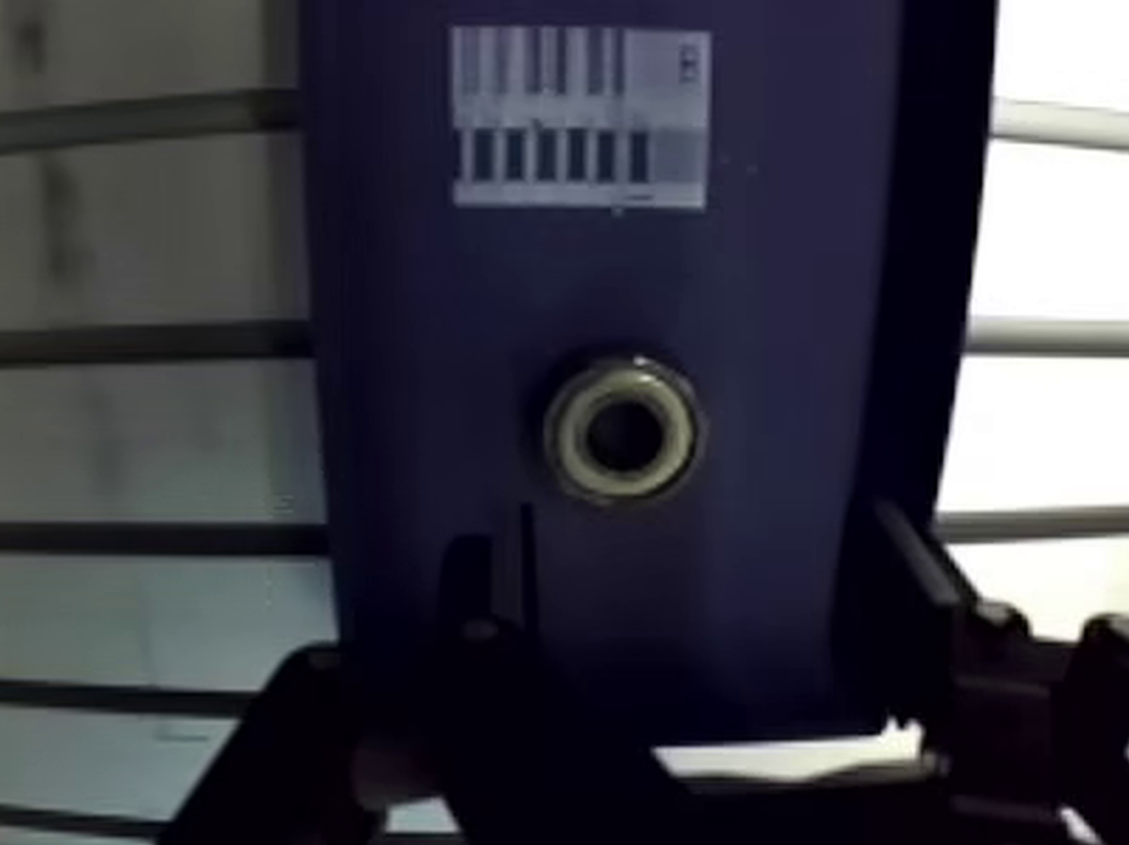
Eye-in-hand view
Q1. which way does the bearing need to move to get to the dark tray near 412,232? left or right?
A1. Left

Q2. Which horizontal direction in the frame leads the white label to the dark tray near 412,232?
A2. Left

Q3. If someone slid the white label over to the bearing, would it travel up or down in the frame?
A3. Down

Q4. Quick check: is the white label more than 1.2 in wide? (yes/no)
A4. Yes

